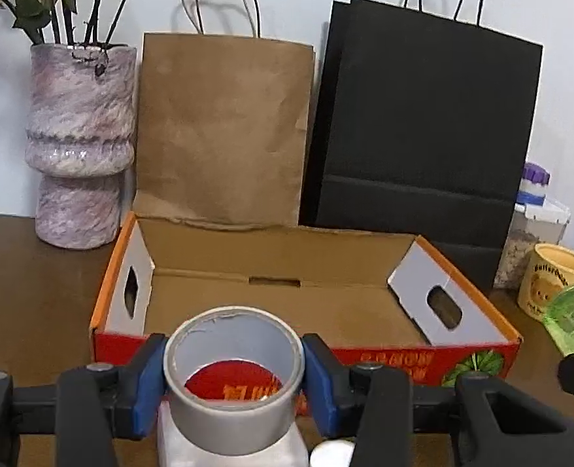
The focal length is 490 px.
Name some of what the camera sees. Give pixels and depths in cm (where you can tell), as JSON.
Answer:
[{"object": "tape roll", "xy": [236, 394]}, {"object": "open box", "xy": [291, 306]}, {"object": "white box", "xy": [174, 450], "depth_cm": 24.7}]

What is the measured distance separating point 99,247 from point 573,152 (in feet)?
2.350

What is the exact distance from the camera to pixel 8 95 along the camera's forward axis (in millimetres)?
574

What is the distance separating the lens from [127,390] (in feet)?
0.329

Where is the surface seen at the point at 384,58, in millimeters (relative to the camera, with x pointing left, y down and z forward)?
(-109, -189, 504)

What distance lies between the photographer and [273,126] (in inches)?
22.04

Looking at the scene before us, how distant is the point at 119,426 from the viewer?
95 mm

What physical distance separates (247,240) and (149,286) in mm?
117

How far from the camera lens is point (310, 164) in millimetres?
606

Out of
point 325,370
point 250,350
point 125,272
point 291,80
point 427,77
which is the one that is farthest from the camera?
point 291,80

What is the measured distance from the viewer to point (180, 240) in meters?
0.514

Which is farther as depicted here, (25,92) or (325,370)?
(25,92)

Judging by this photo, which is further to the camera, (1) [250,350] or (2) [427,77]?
(2) [427,77]

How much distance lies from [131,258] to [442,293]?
309mm

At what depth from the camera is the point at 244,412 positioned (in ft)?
0.407

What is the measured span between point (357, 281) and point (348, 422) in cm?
47.3

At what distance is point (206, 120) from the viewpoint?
1.819 feet

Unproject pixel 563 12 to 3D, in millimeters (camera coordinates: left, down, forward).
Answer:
(-428, -326, 597)
